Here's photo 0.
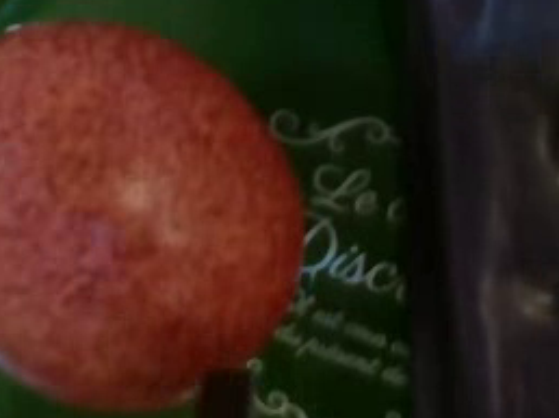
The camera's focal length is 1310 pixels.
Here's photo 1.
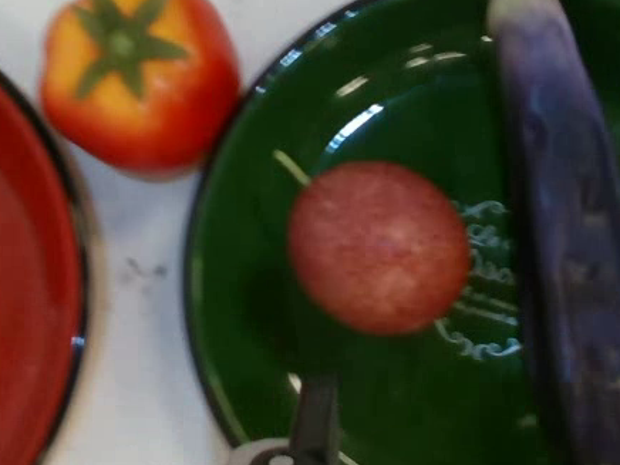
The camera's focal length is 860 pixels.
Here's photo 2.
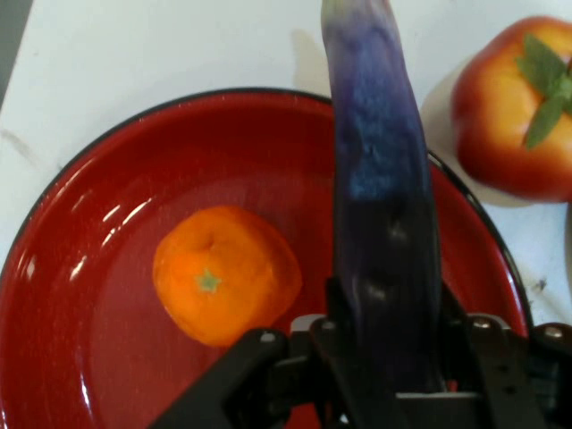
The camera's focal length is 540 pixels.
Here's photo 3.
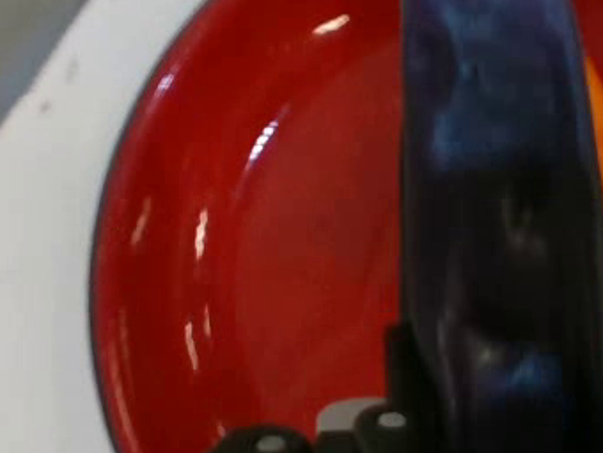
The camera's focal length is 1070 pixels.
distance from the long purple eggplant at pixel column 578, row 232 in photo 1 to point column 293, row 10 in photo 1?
around 15.4cm
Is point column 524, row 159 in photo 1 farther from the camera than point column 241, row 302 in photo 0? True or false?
true
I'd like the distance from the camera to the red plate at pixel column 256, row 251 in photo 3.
around 35.6cm
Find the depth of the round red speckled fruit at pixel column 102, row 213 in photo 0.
around 19.3cm
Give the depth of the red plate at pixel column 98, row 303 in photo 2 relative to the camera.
around 28.7cm
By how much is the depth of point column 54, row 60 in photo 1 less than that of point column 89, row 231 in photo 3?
5.9cm
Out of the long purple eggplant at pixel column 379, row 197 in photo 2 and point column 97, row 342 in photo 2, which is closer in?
the long purple eggplant at pixel column 379, row 197 in photo 2
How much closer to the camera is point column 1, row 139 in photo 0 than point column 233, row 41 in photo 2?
9.9cm
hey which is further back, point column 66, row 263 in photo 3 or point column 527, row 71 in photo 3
point column 66, row 263 in photo 3
